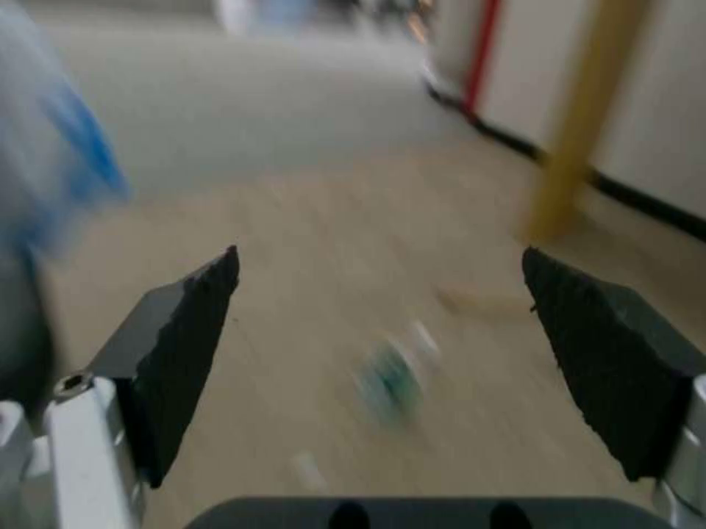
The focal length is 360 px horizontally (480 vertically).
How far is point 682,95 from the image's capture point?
1.105m

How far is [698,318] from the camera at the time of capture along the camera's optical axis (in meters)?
0.778

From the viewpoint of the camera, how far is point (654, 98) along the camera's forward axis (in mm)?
1158

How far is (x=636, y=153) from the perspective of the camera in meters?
1.223

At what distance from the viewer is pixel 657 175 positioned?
1.185 metres

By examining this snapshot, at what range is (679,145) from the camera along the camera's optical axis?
1.126 meters

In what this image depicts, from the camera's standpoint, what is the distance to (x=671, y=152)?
1147mm

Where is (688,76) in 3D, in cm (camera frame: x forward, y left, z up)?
(108.6, -104.7, 44.0)

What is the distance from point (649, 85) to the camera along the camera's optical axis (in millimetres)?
1165

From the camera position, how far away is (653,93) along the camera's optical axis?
3.801 feet
